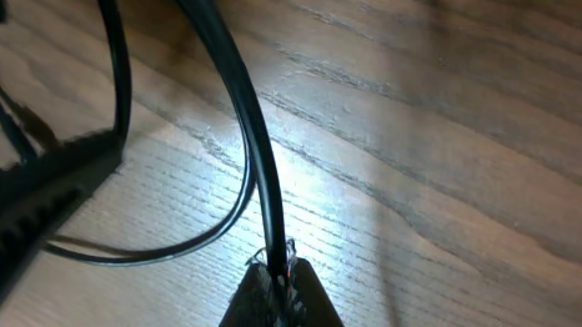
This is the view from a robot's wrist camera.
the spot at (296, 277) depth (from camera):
7.9 centimeters
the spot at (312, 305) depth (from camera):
6.9 centimeters
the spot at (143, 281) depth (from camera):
21.3 centimeters
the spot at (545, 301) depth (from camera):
15.4 centimeters
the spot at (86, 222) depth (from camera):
20.7 centimeters
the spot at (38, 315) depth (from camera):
25.4 centimeters
